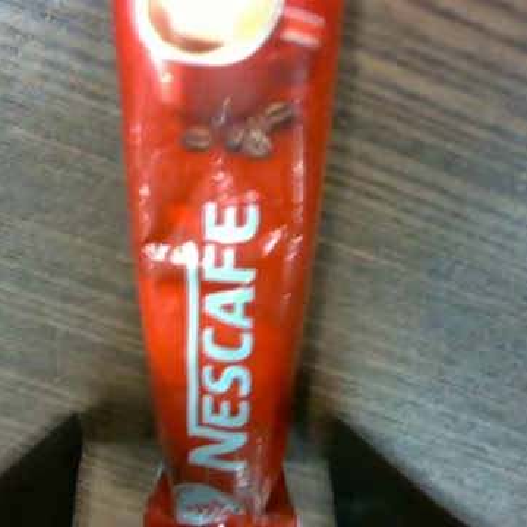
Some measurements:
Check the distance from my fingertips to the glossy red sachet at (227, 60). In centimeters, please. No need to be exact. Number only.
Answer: 7
